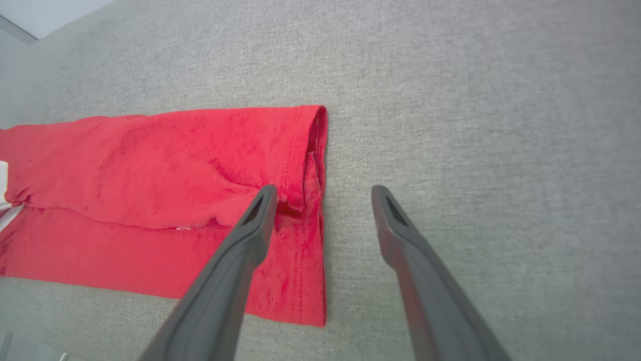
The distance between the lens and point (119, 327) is 17.9 cm.
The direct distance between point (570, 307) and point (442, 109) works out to 12.2 cm.
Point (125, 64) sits 26.9 cm from the camera.
